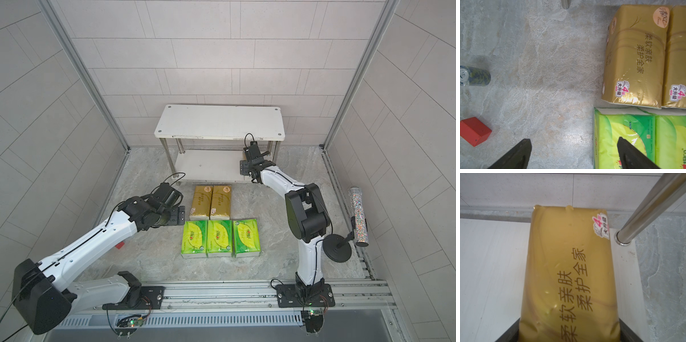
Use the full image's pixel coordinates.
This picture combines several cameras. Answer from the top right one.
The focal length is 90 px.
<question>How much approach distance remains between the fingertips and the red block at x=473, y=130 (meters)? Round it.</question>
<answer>0.08 meters.</answer>
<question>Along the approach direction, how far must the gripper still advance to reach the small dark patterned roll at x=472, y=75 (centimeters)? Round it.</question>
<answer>12 centimeters.</answer>
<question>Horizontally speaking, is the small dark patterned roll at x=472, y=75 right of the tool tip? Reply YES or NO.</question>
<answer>NO.</answer>
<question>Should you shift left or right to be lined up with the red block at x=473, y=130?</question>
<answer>Left.</answer>
